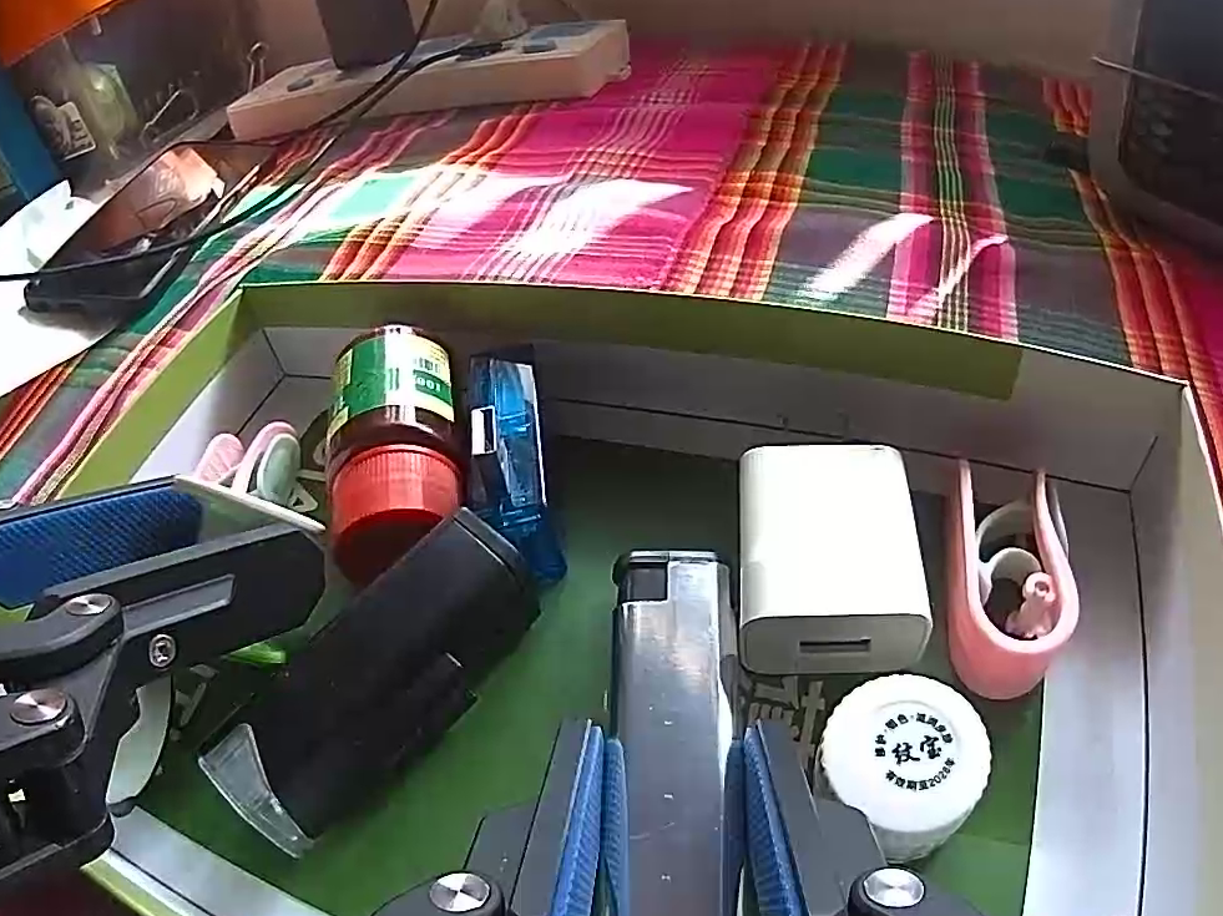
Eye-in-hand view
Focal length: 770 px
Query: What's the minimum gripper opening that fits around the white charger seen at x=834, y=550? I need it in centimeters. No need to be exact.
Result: 3
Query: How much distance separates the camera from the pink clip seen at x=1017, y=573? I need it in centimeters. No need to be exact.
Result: 13
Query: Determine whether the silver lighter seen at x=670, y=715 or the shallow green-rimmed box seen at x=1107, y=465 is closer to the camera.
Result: silver lighter
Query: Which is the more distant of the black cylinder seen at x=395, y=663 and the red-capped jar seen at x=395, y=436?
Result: red-capped jar
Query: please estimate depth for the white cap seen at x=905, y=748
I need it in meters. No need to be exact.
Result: 0.11
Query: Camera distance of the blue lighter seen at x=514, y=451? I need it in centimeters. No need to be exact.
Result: 15
